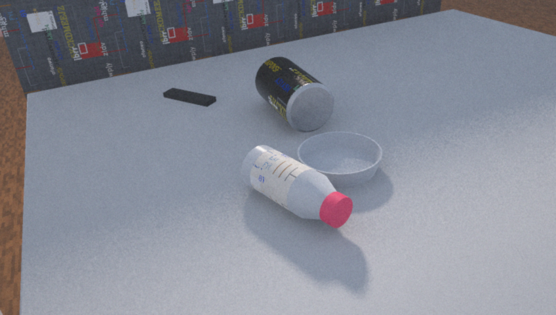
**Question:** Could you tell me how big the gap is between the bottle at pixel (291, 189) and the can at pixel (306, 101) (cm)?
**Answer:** 8.6 cm

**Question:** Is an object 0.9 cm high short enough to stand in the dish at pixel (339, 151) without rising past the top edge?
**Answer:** yes

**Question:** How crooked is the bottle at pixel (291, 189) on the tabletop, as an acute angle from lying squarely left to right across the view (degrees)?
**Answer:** 49 degrees

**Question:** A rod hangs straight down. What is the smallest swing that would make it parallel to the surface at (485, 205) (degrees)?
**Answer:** 90 degrees

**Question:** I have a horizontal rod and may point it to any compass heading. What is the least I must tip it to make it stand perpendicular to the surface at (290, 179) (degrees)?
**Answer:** 55 degrees

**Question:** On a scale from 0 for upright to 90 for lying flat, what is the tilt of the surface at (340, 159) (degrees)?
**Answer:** 90 degrees

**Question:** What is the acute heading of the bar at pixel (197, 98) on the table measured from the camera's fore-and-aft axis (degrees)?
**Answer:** 56 degrees

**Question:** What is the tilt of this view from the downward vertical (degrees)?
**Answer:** 59 degrees

